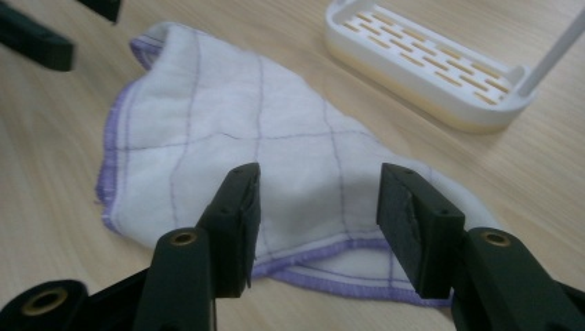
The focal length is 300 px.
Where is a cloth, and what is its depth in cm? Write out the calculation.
Position in the image: (236, 138)
Endpoints: (261, 277), (331, 105)
Size in pixels = sqrt((331 - 261)^2 + (277 - 105)^2) = 186 px
Physical size: about 11.7 cm
Depth = focal length * physical size / size in pixels = 300 * 11.7 / 186 = 18.9 cm
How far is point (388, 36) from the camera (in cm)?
24.9
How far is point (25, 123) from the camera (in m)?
0.222
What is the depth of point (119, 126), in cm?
16.5
